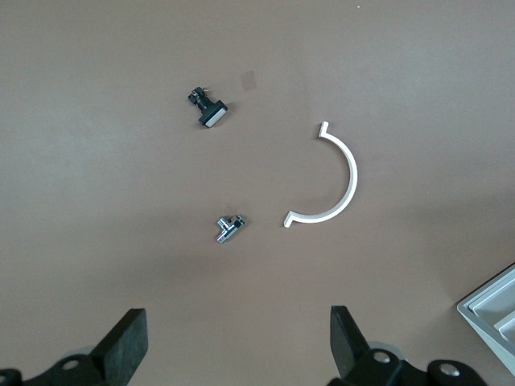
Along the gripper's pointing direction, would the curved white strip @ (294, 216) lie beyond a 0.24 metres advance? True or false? True
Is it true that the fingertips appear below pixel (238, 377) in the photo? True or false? False
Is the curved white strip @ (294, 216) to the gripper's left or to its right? right
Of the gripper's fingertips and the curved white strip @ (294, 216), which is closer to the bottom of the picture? The gripper's fingertips
